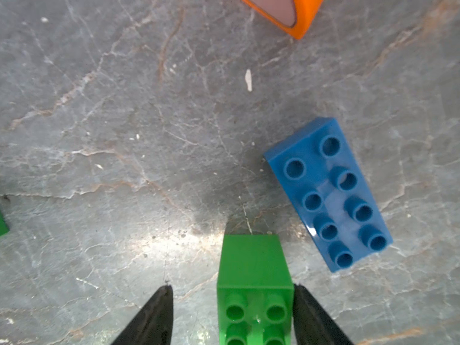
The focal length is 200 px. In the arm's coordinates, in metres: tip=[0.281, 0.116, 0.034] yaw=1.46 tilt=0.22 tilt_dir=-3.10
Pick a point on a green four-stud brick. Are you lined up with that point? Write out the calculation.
Green four-stud brick: pixel (255, 282)
Going straight down, the gripper lands at: (234, 296)
Offset right in the picture ≈ 0.009 m
Offset up in the picture ≈ 0.012 m
Picture right, in the arm's axes = (cos(yaw), sin(yaw)) = (cos(1.46), sin(1.46)) = (0.111, 0.994)
Picture up, in the arm's axes = (-sin(yaw), cos(yaw)) = (-0.994, 0.111)
Move = offset right × picture right + offset up × picture up = 0.009 × (0.111, 0.994) + 0.012 × (-0.994, 0.111) = (-0.011, 0.010) m
Target = tip + move = (0.281, 0.116) + (-0.011, 0.010) = (0.270, 0.126) m
Distance to move = √((-0.011)² + 0.010²) = 0.015 m
Lined up (within 0.02 m)? 0.015 < 0.02, so yes
